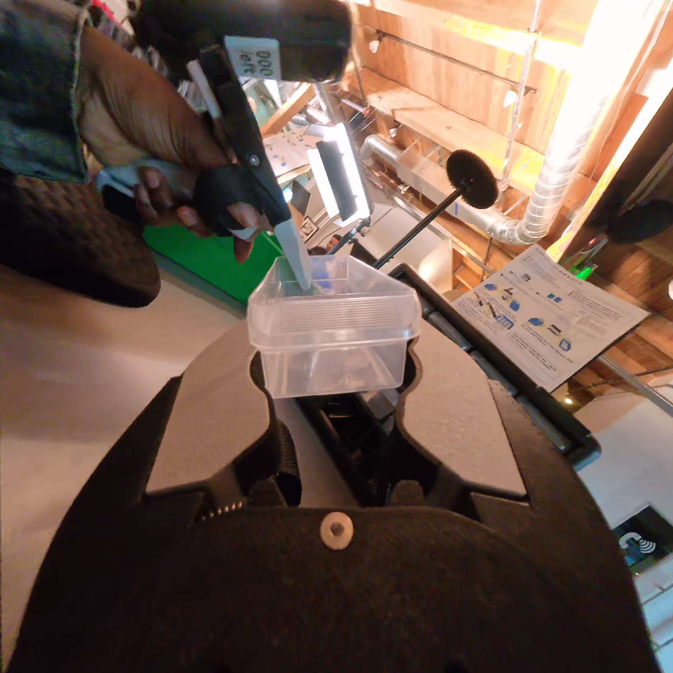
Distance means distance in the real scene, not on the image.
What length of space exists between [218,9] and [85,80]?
8.2cm

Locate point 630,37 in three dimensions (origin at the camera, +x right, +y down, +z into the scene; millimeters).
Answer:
(1443, -1467, 1385)

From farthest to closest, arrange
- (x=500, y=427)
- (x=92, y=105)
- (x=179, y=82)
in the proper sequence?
(x=179, y=82)
(x=92, y=105)
(x=500, y=427)

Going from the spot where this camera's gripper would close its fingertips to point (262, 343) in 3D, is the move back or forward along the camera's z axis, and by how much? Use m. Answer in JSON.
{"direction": "back", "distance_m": 0.052}

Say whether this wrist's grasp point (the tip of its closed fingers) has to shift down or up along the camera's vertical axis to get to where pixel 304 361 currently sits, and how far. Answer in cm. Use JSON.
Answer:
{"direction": "down", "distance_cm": 1.7}

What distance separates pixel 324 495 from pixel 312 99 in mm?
6427

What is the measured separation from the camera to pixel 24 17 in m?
0.123

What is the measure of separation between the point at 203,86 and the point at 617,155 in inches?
84.43

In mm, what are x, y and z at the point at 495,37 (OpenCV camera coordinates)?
(1252, -2359, 2230)

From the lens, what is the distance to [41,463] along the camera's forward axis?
0.109 m

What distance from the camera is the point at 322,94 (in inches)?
176.00

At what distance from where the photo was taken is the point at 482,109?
3281 mm

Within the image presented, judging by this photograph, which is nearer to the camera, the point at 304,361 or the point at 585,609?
the point at 585,609

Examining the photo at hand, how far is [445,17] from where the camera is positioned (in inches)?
96.52

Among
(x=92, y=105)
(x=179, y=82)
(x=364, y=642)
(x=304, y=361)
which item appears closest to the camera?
(x=364, y=642)

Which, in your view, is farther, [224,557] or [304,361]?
[304,361]

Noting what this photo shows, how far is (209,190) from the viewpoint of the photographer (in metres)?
0.169

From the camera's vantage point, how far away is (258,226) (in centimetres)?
19.0

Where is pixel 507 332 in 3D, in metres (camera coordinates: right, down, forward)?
(0.396, -0.010, 0.652)

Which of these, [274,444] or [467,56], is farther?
[467,56]

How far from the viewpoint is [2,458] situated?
0.333 ft

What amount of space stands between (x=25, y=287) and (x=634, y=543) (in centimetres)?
543.1

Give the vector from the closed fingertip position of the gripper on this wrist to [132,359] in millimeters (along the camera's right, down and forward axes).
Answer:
(-132, 23, 39)

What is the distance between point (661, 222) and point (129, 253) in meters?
3.381

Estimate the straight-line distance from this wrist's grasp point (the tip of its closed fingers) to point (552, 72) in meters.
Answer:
3.768

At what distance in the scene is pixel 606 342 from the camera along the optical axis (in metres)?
0.592

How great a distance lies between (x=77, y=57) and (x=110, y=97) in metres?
0.016
